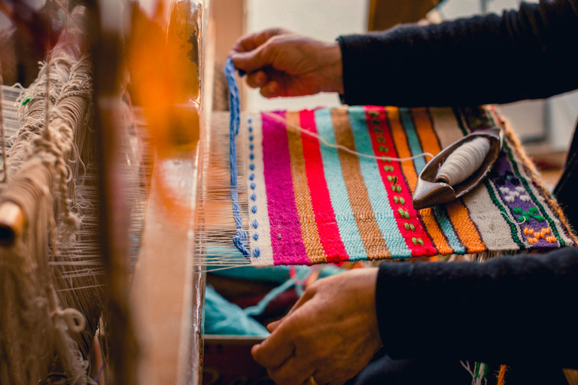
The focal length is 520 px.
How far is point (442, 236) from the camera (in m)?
0.58
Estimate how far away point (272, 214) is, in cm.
60.9
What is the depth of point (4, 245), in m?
0.39
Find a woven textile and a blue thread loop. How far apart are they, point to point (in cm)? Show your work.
Woven textile: pixel (379, 192), depth ~ 63.6 cm
Blue thread loop: pixel (233, 156), depth ~ 67.6 cm
Gap across the image ~ 18.9 cm
Depth gap = 67.6 - 63.6 = 4.0 cm
Distance = sqrt(gap across the image**2 + depth gap**2) = sqrt(18.9**2 + 4.0**2) = 19.3 cm
